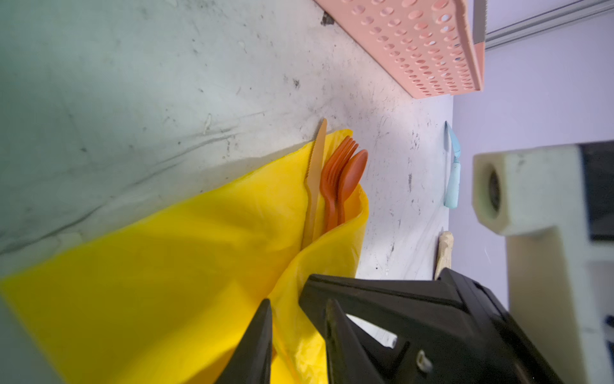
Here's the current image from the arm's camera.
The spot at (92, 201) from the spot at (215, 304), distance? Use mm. 64 millimeters.
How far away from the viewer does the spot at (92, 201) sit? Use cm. 7.6 centimeters.
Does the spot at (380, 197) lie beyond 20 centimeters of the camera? Yes.
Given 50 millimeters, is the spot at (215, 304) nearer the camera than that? No.
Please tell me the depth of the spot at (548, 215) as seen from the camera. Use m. 0.073 meters.
